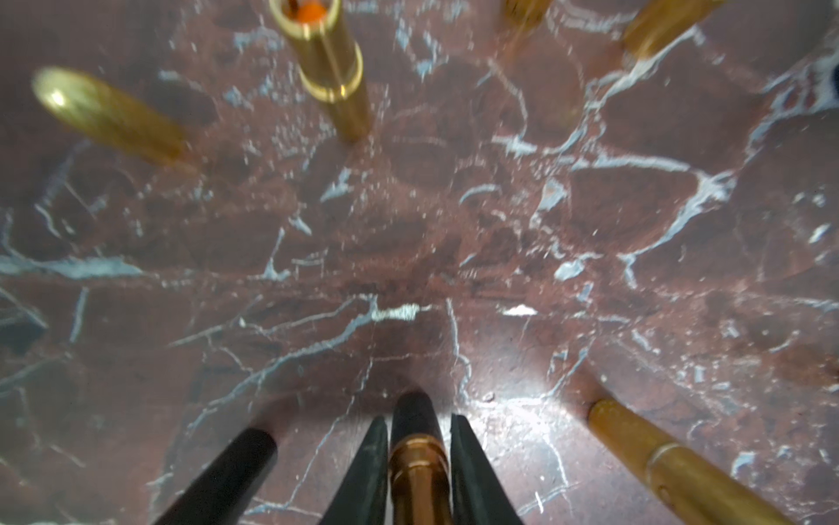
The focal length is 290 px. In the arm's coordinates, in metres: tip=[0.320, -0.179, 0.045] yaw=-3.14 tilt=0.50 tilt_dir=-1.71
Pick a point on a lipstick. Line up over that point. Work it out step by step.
Lipstick: pixel (420, 459)
Spot straight below the gripper: (419, 427)
Offset right in the picture ≈ -0.001 m
Offset up in the picture ≈ -0.005 m
Picture right, in the arm's axes = (cos(yaw), sin(yaw)) = (cos(-3.14), sin(-3.14)) = (-1.000, -0.002)
Picture up, in the arm's axes = (-sin(yaw), cos(yaw)) = (0.002, -1.000)
Move = offset right · picture right + offset up · picture up = -0.001 · (-1.000, -0.002) + (-0.005) · (0.002, -1.000) = (0.001, 0.005) m
New position = tip + move = (0.320, -0.179) + (0.001, 0.005) = (0.321, -0.174) m
Length of the move = √(0.001² + 0.005²) = 0.005 m
Lined up already (within 0.02 m)? 0.005 < 0.02, so yes
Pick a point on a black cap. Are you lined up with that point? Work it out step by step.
Black cap: pixel (227, 473)
Spot straight below the gripper: (419, 427)
Offset right in the picture ≈ -0.067 m
Offset up in the picture ≈ -0.019 m
Picture right, in the arm's axes = (cos(yaw), sin(yaw)) = (cos(-3.14), sin(-3.14)) = (-1.000, -0.002)
Picture up, in the arm's axes = (-sin(yaw), cos(yaw)) = (0.002, -1.000)
Move = offset right · picture right + offset up · picture up = -0.067 · (-1.000, -0.002) + (-0.019) · (0.002, -1.000) = (0.067, 0.019) m
New position = tip + move = (0.320, -0.179) + (0.067, 0.019) = (0.387, -0.160) m
Length of the move = √(0.067² + 0.019²) = 0.070 m
Lined up (within 0.02 m)? 0.070 ≥ 0.02, so no
